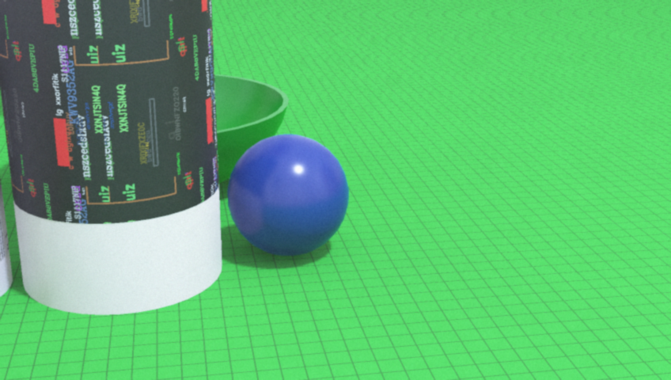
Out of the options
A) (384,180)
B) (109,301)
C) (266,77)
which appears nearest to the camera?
(109,301)

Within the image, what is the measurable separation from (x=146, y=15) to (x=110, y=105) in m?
0.04

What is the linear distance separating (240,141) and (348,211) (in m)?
0.07

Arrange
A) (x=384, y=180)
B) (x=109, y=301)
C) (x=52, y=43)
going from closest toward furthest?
1. (x=52, y=43)
2. (x=109, y=301)
3. (x=384, y=180)

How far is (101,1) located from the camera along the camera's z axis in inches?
13.46

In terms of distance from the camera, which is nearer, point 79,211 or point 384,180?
point 79,211

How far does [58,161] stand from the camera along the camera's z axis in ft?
1.19

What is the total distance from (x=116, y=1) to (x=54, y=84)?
40mm

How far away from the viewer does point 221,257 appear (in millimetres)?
426

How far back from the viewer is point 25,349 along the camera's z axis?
356 mm

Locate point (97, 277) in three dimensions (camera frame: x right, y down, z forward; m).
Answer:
(-0.096, 0.035, 0.378)

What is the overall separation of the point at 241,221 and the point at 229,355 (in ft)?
0.28

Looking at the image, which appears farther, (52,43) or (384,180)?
(384,180)

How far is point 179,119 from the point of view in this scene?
1.218ft

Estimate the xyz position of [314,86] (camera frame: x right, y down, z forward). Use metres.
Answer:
(-0.017, -0.085, 0.771)

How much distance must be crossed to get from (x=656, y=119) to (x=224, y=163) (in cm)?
34.9

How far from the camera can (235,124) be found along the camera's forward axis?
1.907 ft

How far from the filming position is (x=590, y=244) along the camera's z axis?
1.496ft

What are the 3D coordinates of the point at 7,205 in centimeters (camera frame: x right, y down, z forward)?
(-17.7, 0.8, 50.4)

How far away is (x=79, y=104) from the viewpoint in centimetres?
35.4

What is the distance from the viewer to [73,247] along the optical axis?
0.37m

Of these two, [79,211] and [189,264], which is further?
[189,264]

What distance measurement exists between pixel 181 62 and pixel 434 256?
6.07 inches
